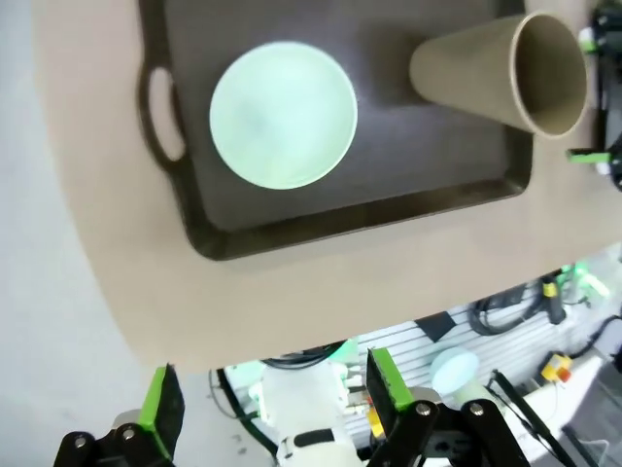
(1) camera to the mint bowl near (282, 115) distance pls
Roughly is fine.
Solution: 29 cm
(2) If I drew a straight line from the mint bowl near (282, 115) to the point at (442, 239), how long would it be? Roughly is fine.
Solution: 24 cm
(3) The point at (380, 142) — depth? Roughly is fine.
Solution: 34 cm
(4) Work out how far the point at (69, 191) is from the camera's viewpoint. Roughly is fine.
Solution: 30 cm
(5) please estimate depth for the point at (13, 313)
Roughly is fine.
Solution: 120 cm
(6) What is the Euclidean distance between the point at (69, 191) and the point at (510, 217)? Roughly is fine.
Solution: 52 cm
